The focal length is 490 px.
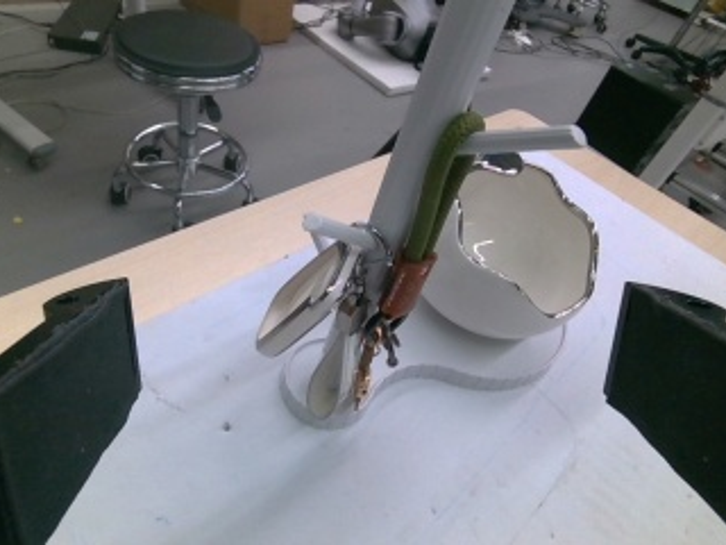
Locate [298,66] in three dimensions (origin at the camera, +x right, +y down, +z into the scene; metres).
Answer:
(-0.273, -0.854, 2.029)

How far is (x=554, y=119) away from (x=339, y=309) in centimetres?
232.2

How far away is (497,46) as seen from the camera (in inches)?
108.66

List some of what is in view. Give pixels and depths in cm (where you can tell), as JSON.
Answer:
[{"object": "green cord", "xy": [436, 187]}, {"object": "white stand", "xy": [432, 137], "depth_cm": 17.8}]

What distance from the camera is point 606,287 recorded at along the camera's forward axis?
0.467 meters

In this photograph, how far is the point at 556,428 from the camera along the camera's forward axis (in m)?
0.344

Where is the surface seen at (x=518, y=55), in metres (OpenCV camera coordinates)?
(0.840, -1.184, 2.758)

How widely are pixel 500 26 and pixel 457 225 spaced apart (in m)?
0.153

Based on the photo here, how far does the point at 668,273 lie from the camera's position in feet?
1.661

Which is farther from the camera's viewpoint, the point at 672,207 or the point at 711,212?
the point at 711,212

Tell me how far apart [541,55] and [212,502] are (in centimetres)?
310.2

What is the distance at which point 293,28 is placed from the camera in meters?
2.286

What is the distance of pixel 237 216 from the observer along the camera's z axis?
43.7 centimetres

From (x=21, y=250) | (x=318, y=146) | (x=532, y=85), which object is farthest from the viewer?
(x=532, y=85)

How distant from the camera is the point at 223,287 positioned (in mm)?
352

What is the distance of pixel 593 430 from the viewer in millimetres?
351

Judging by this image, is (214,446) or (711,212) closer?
(214,446)

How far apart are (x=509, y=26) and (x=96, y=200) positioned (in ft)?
8.610
